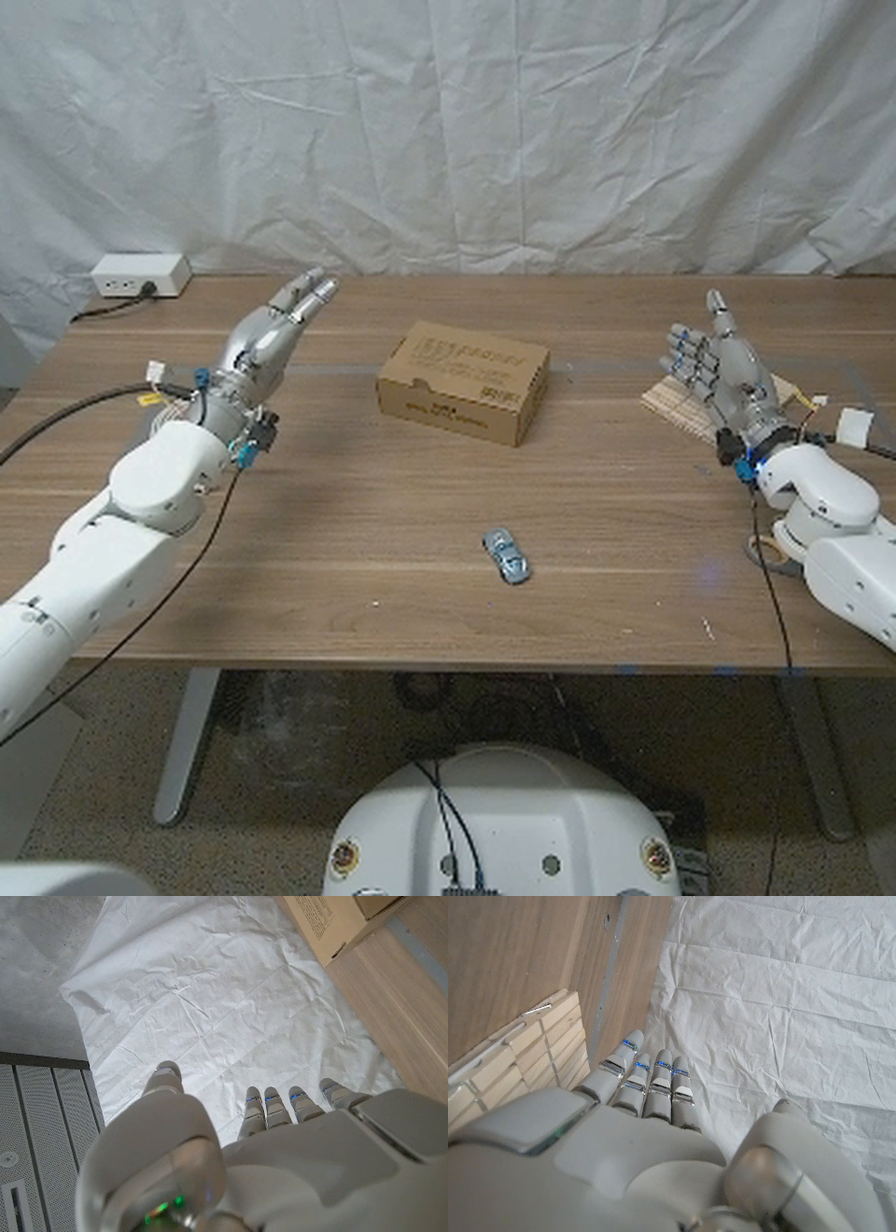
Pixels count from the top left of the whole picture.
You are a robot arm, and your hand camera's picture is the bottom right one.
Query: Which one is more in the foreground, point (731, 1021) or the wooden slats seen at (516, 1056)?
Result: The wooden slats seen at (516, 1056).
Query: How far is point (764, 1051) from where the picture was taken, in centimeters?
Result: Around 50.5 cm.
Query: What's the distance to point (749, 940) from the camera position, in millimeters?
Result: Around 521 mm.
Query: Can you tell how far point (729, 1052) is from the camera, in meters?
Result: Around 0.508 m.
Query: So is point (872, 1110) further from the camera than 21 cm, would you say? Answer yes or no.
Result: Yes.
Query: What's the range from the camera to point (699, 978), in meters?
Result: Around 0.523 m.
